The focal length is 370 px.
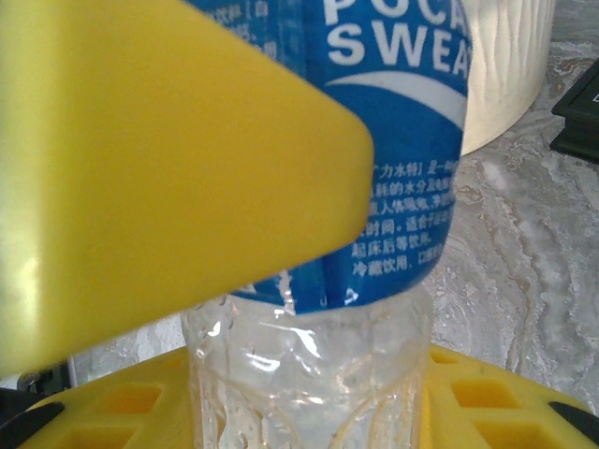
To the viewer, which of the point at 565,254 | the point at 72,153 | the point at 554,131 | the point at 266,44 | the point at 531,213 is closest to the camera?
the point at 72,153

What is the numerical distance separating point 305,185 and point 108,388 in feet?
0.196

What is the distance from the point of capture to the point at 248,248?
36 mm

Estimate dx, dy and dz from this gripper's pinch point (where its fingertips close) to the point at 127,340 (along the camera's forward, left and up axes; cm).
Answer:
(31.9, 19.8, -9.7)

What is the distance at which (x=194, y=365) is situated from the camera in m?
0.066

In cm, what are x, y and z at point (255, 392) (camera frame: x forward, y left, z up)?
(6.0, 0.7, -2.7)

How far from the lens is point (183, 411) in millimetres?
66

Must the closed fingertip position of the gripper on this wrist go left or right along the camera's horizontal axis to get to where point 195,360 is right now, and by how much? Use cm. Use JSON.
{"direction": "left", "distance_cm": 2.0}

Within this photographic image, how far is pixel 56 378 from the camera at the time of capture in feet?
1.397

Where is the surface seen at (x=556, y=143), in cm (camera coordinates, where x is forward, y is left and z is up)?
(28.7, -20.3, 6.5)

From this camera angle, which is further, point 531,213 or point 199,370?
point 531,213

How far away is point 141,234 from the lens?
30 millimetres

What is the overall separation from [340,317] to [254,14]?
0.149ft

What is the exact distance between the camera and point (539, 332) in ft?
0.761

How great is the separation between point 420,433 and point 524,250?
23.9 centimetres

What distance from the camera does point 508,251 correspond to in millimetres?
267

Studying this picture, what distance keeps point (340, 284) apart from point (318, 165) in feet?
0.068

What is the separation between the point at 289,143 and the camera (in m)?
0.038

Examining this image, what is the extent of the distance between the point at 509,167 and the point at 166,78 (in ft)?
1.081

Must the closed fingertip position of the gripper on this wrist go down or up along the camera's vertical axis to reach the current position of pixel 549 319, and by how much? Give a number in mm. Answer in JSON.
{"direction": "down", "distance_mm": 26}

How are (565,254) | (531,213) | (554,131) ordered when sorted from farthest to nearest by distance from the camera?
(554,131)
(531,213)
(565,254)

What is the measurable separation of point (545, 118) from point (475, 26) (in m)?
0.130

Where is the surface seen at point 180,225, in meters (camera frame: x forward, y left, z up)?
(0.031, 0.010, 0.000)

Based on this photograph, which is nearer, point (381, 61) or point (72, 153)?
point (72, 153)

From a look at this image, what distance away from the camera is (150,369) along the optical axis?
7.7 centimetres

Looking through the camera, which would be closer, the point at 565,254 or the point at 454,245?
the point at 565,254

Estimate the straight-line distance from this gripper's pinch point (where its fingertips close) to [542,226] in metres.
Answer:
0.248
